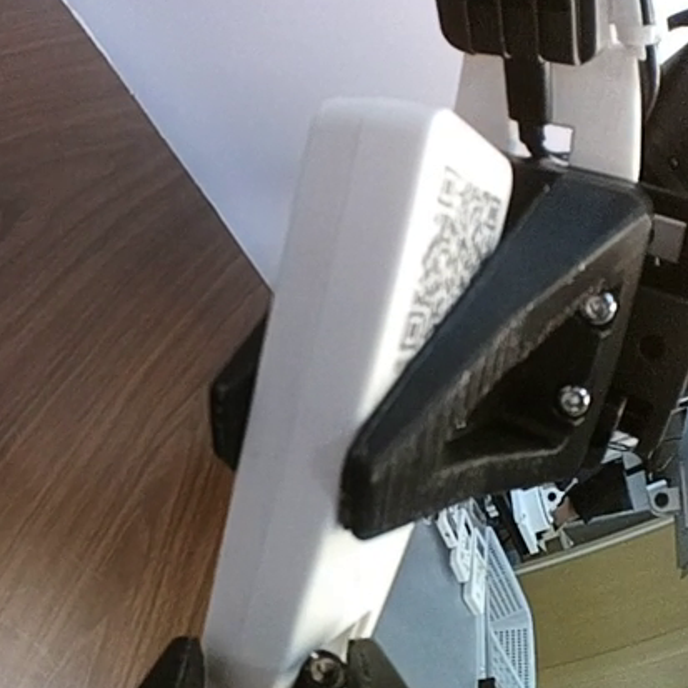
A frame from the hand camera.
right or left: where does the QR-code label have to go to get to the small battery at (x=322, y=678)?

left

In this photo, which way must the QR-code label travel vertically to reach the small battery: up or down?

down

